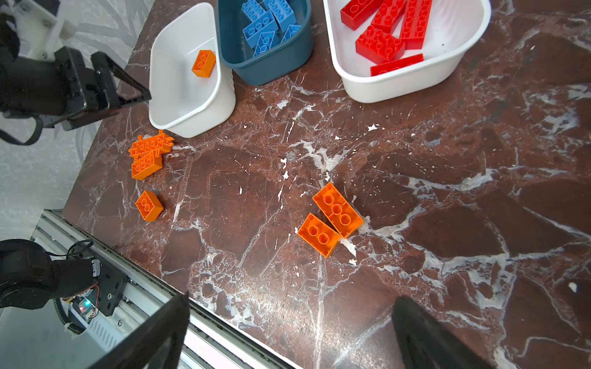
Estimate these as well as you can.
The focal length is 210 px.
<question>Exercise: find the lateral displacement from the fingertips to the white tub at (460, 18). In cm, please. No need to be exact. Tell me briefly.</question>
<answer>About 22 cm to the right, I think.</answer>
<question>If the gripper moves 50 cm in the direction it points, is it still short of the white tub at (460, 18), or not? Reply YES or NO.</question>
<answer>NO</answer>
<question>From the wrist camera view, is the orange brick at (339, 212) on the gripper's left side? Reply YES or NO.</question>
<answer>NO</answer>
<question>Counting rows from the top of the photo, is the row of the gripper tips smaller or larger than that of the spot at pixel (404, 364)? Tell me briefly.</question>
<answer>The row number is smaller for the gripper tips.</answer>
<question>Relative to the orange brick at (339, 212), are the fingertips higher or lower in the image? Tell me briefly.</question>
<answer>In the image, the fingertips appear lower than the orange brick at (339, 212).</answer>
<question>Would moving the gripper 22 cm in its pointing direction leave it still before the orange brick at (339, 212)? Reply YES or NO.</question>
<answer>NO</answer>
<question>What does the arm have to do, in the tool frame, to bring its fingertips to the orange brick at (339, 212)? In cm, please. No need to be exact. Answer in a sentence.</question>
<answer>Go 7 cm to the right, 6 cm down and 16 cm forward.</answer>
